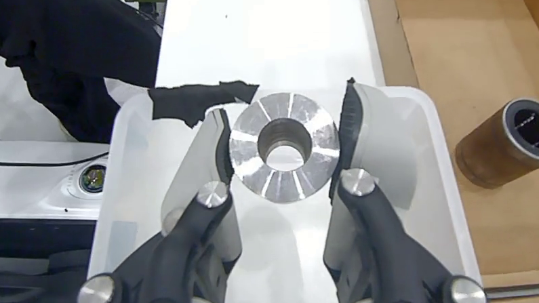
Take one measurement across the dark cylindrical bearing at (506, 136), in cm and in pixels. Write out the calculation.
Physical size ≈ 5.1 cm
Opposite edges: (495, 112), (524, 175)
Apparent size = sqrt((524 - 495)^2 + (175 - 112)^2) = 69 px
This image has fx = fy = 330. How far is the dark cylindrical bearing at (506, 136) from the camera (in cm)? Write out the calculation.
Depth = focal length * physical size / apparent size = 330 * 5.1 / 69 = 24.4 cm
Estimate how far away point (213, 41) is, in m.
0.344
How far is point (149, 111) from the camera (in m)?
0.205
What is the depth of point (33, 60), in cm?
44.0
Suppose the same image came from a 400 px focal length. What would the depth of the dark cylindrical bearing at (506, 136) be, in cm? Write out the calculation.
Depth = focal length * physical size / apparent size = 400 * 5.1 / 69 = 29.6 cm
